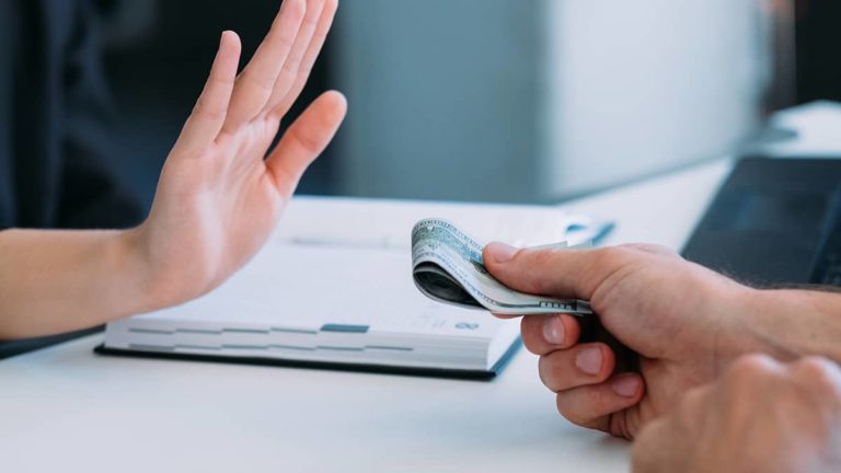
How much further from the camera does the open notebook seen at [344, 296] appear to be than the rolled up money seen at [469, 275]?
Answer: Approximately 6.6 inches.
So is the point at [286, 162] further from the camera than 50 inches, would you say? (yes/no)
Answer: No.
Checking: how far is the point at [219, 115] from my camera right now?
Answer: Approximately 34.2 inches.
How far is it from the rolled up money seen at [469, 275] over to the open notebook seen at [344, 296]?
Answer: Approximately 7.1 inches.
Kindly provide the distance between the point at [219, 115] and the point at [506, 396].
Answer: Approximately 7.5 inches.
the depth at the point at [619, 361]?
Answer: Approximately 31.6 inches.
